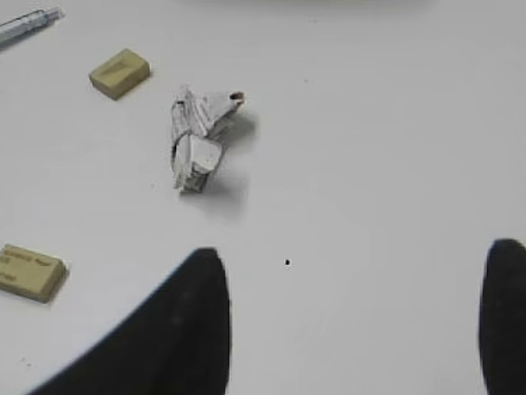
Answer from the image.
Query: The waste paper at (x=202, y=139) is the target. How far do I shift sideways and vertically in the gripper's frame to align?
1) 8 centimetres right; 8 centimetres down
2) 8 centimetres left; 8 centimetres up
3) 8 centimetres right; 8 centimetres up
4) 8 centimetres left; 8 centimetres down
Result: 4
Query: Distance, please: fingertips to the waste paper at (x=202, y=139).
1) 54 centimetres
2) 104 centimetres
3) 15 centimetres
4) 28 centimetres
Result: 4
